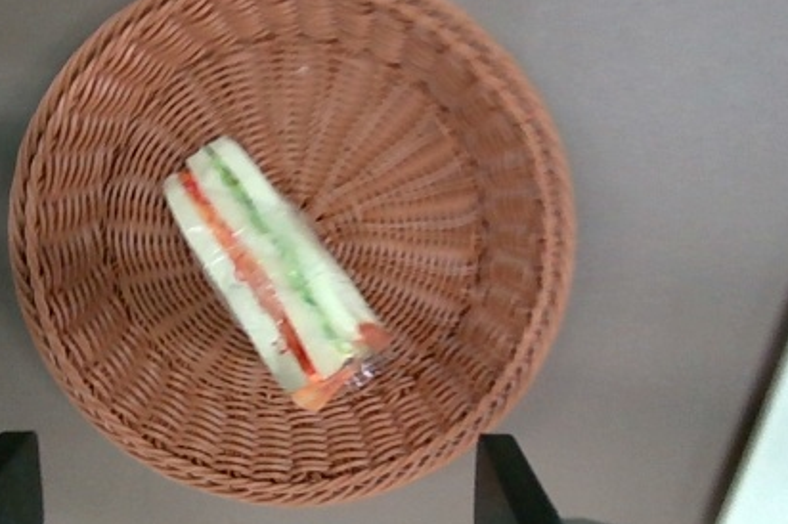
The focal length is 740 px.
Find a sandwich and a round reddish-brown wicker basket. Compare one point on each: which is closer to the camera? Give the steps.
Sandwich: at (272, 276), depth ~ 34.7 cm
Round reddish-brown wicker basket: at (446, 123), depth ~ 41.2 cm
Comparison: 34.7 < 41.2
Closer: sandwich
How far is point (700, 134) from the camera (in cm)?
42.2
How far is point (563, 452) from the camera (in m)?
0.46
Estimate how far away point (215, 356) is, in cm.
44.0
